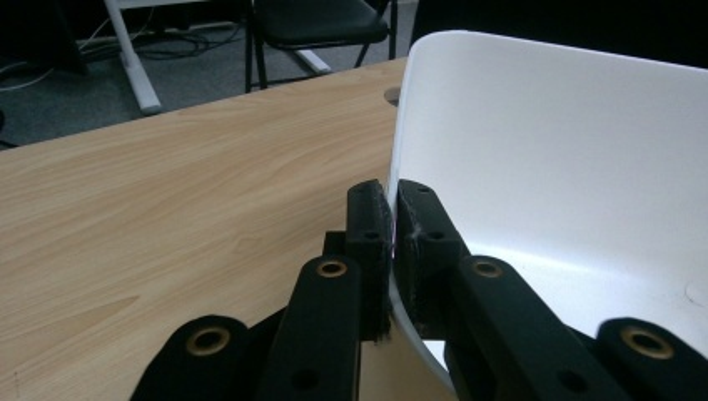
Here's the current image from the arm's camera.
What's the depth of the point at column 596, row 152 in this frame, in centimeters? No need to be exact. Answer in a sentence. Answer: The depth of the point at column 596, row 152 is 22 centimeters.
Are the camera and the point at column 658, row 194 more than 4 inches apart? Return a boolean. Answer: true
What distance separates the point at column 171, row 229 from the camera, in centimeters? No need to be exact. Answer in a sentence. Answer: Relative to the camera, the point at column 171, row 229 sits at a depth of 26 centimeters.
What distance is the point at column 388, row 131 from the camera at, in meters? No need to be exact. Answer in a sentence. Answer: From the viewpoint of this photo, the point at column 388, row 131 is 0.38 meters away.
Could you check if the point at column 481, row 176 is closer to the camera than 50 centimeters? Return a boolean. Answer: true
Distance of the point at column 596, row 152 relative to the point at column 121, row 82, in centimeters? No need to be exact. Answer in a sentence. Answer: Measured in 3D, the distance from the point at column 121, row 82 to the point at column 596, row 152 is 176 centimeters.
